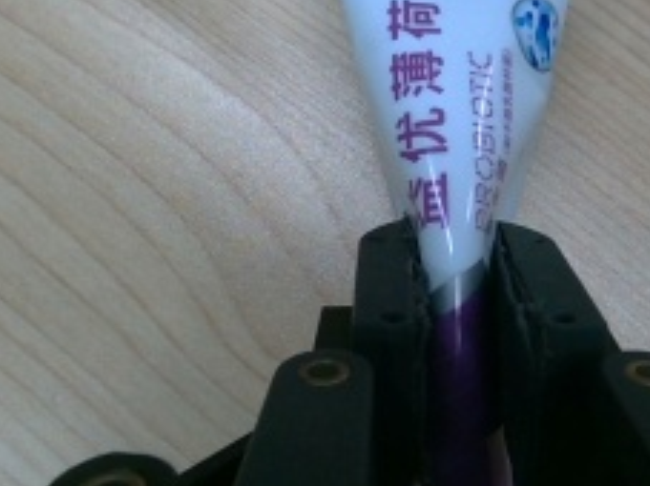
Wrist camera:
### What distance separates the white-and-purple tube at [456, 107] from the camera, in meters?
0.086 m or so.

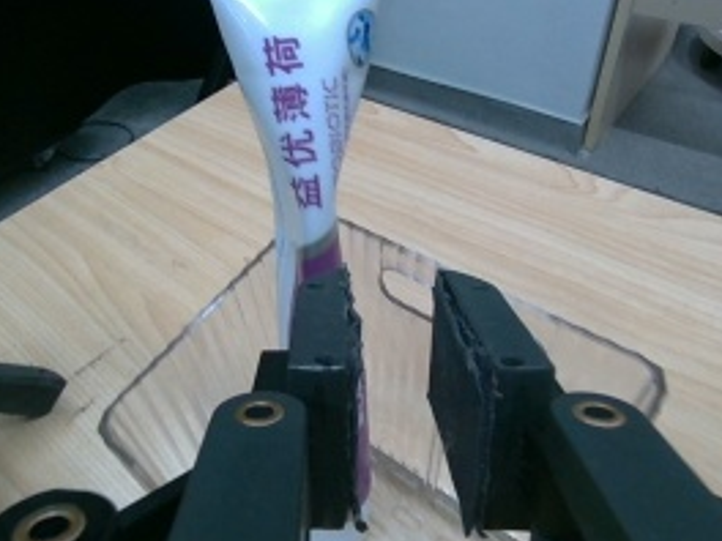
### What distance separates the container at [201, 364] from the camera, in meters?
0.170 m or so.

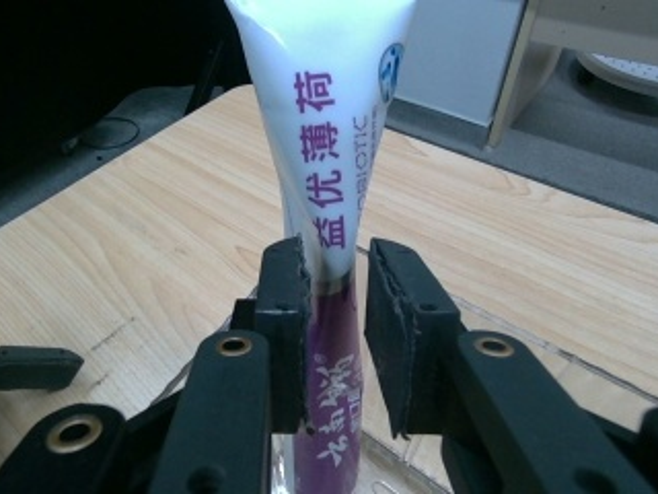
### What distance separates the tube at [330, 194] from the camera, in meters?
0.085 m or so.

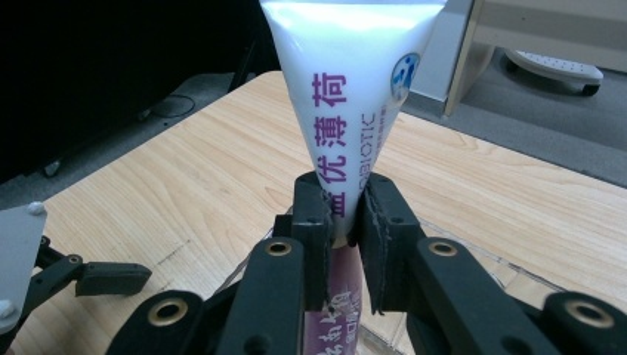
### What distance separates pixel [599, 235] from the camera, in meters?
0.249 m or so.

